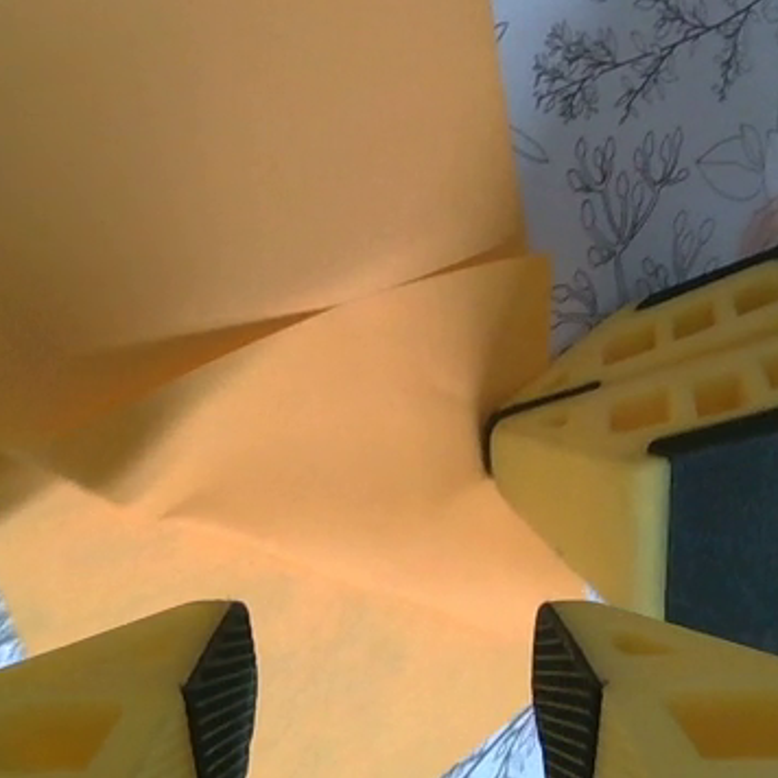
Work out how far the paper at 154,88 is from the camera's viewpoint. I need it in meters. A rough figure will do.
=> 0.11
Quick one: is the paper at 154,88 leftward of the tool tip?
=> yes
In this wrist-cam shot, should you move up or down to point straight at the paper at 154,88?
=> up
